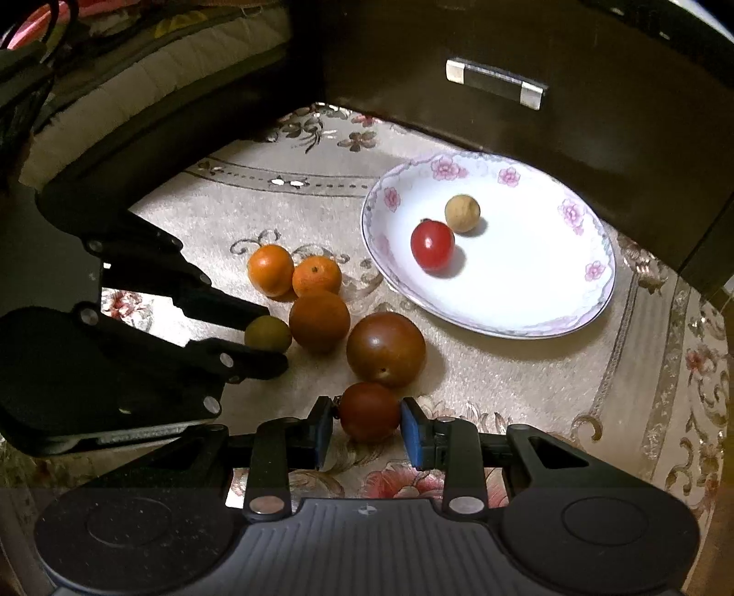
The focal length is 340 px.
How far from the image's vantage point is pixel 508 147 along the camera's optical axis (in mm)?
267

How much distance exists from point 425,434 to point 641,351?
0.640 feet

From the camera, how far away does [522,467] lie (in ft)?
0.222

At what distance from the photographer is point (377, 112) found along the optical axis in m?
0.335

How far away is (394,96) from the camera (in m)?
0.306

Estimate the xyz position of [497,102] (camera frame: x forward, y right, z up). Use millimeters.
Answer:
(240, 113, 195)

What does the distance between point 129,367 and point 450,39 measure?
1.084 ft

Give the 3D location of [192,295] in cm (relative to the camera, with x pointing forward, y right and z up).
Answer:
(14.7, -8.4, 1.3)

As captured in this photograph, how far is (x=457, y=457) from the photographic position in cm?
7.7

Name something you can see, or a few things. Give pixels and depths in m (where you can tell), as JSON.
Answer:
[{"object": "small tan round fruit", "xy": [462, 213], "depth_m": 0.221}, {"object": "white flowered plate", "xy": [551, 294], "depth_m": 0.202}, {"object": "small dark red tomato", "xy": [369, 411], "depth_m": 0.133}, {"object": "red cherry tomato", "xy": [431, 245], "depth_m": 0.203}, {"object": "clear handle", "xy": [496, 85]}, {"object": "large dark tomato", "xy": [386, 350], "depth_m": 0.160}]

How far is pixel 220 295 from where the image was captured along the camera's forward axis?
0.159 meters

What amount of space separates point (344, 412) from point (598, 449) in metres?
0.147

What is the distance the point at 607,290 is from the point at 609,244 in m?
0.046

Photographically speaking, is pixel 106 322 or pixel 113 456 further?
pixel 113 456

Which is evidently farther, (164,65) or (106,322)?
(164,65)

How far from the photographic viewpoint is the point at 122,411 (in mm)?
80

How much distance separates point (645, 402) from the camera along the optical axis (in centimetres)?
16.4

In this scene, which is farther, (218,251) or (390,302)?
(218,251)
